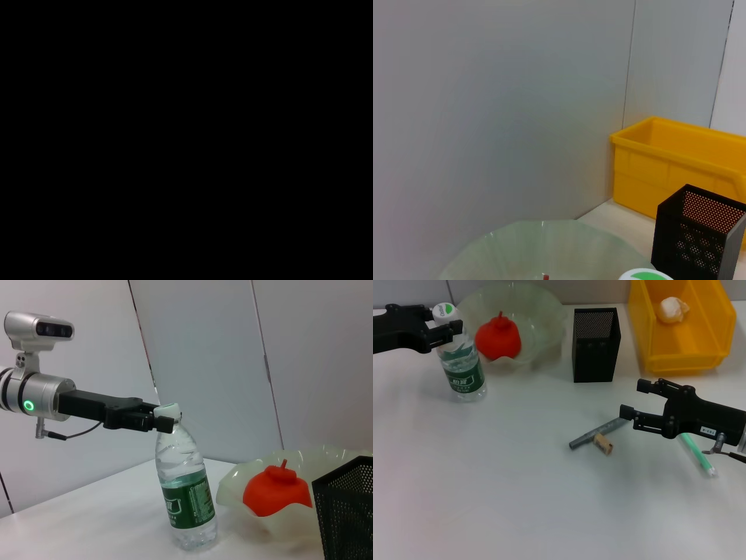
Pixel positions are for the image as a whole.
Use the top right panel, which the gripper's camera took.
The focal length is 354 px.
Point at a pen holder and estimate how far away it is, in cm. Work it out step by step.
Position in the image: (696, 234)
Endpoints: (655, 225), (741, 246)
Apparent size = √((741 − 655)² + (246 − 225)²) = 89 px
Physical size ≈ 9.4 cm
Depth = focal length × physical size ÷ apparent size = 354 × 9.4 ÷ 89 = 37.4 cm
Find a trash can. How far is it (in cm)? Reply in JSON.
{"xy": [676, 169], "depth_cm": 48.5}
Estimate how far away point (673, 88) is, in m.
0.67
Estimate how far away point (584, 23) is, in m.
0.43
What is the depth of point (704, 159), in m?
0.58
